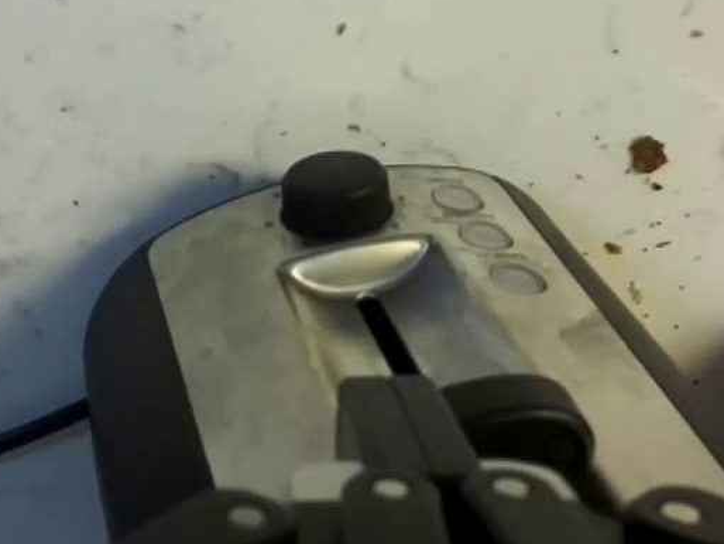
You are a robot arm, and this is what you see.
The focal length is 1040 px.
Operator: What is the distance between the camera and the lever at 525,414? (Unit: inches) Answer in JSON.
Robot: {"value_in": 8.2}
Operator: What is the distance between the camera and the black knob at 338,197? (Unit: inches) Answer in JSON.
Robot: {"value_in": 10.2}
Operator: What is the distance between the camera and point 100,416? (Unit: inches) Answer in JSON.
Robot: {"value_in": 10.3}
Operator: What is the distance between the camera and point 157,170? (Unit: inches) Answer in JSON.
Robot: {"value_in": 11.7}
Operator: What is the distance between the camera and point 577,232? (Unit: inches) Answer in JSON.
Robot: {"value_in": 13.8}
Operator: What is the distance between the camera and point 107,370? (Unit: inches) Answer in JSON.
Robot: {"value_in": 10.4}
